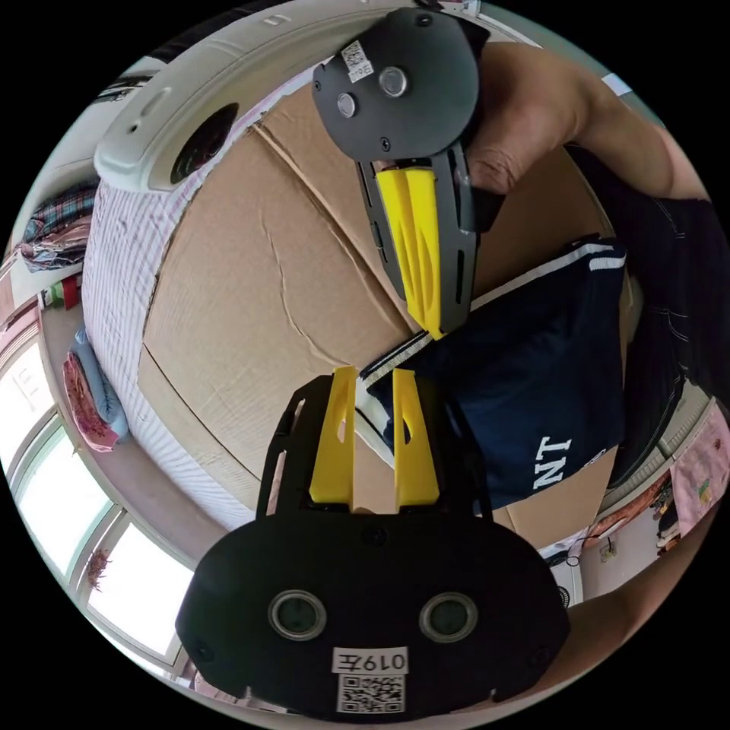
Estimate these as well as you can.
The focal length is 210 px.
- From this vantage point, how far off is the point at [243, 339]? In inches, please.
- 11.8 in
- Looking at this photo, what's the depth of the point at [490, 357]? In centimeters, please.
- 19.9 cm
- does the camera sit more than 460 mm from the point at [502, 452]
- no
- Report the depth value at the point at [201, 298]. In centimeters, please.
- 27.8 cm
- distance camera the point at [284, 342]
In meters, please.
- 0.287 m
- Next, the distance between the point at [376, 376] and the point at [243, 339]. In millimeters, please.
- 221 mm
